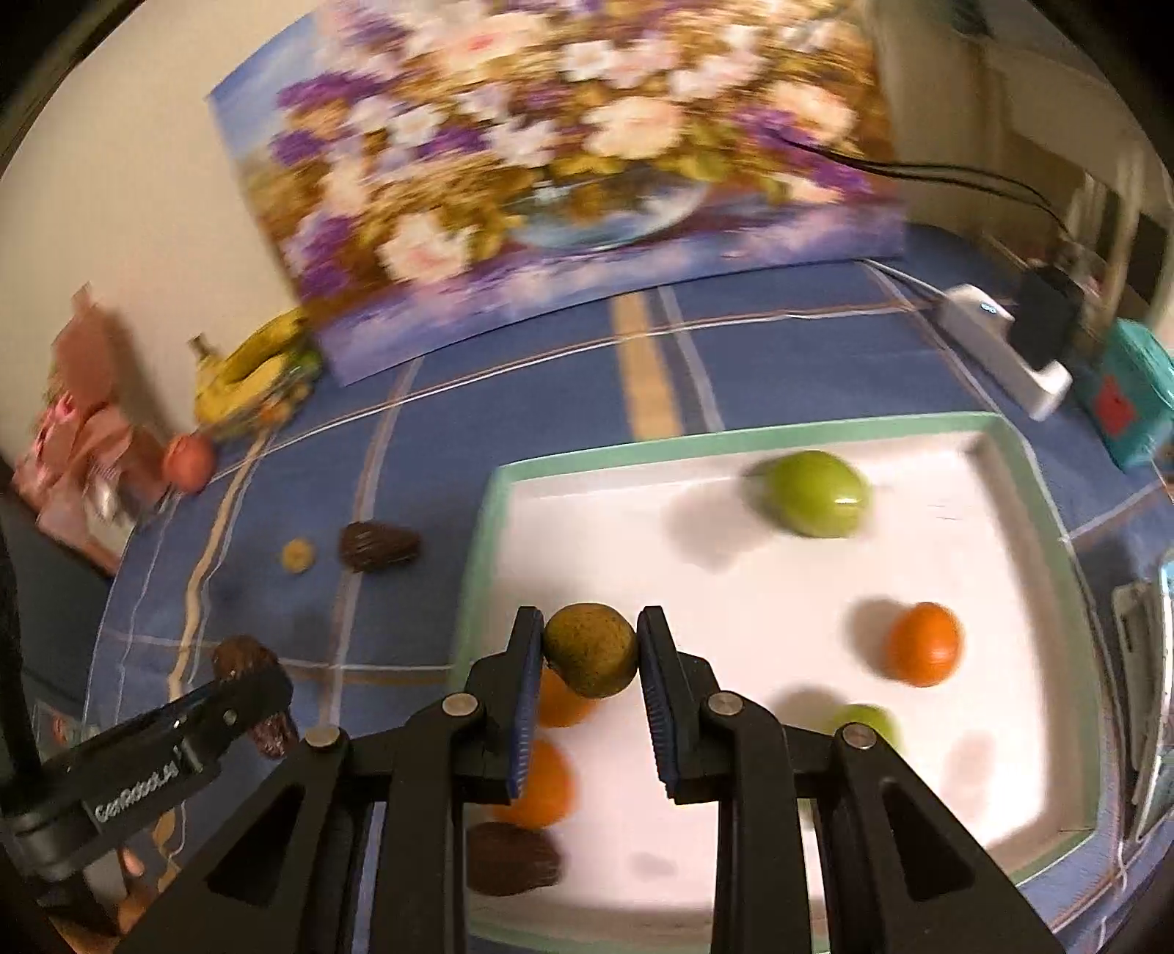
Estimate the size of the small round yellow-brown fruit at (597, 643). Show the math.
Real size ≈ 2.2 cm
Edge pixels: (560, 676), (625, 619)
Size in pixels = √((625 - 560)² + (676 - 619)²) = 86 px
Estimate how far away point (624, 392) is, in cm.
27.7
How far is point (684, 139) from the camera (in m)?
0.26
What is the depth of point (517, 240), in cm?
32.5
